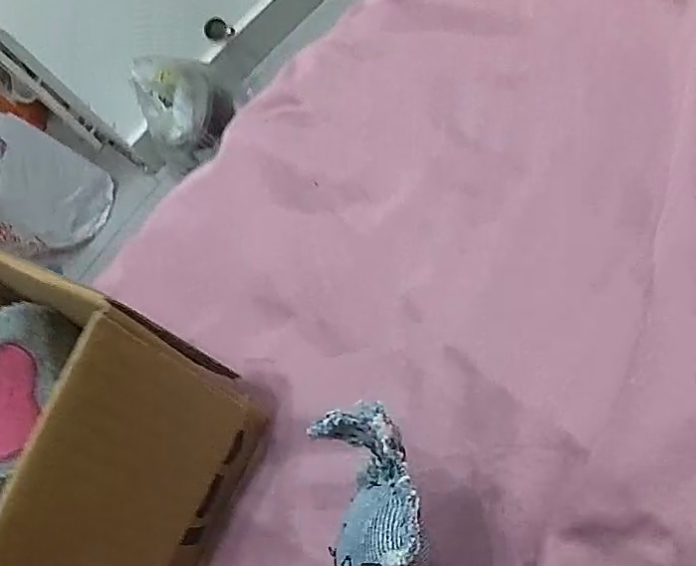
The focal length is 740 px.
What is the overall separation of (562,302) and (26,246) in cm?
126.3

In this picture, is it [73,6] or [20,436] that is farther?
[73,6]

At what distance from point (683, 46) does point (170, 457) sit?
0.781ft

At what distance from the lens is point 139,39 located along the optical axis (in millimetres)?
1229

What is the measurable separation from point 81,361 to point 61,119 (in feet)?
5.106

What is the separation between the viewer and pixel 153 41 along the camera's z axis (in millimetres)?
1248

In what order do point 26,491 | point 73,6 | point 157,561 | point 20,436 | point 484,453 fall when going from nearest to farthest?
point 26,491, point 484,453, point 157,561, point 20,436, point 73,6

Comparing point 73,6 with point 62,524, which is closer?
point 62,524

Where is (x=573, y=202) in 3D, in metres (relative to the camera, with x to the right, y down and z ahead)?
(0.077, -0.029, 0.249)

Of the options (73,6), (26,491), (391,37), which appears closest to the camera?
(26,491)

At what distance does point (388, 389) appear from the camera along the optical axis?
251 mm

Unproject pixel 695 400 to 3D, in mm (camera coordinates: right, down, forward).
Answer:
(95, 30, 187)

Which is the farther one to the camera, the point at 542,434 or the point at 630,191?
the point at 630,191

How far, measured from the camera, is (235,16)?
1315mm

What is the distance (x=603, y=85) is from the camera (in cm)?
26.9

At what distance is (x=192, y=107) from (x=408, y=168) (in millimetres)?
937

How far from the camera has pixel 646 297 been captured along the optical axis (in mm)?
212

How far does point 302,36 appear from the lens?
1341mm

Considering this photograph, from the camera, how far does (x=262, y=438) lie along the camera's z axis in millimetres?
271

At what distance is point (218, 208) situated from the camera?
356mm

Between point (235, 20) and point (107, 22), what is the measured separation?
0.245 meters

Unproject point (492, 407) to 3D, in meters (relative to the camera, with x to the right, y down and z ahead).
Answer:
(0.045, 0.038, 0.225)

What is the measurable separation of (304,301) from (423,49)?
0.137 meters
